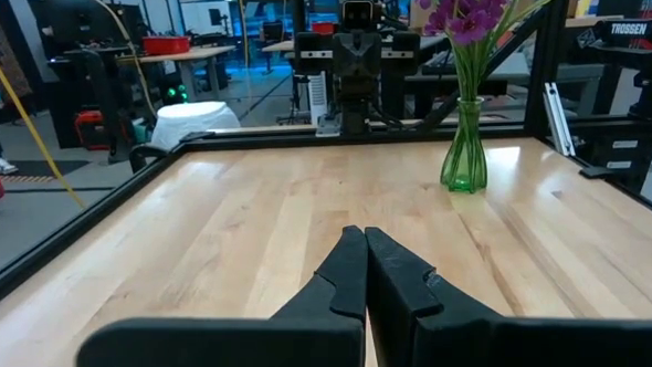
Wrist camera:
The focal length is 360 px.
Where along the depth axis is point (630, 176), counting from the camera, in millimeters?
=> Approx. 724 millimeters.
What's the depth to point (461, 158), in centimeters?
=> Approx. 50.6 centimeters.
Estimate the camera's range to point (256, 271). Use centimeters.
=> Approx. 37.8 centimeters.
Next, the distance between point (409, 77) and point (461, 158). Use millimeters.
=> Approx. 711 millimeters.
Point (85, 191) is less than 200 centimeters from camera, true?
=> No.
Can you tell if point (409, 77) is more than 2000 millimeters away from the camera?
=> No.
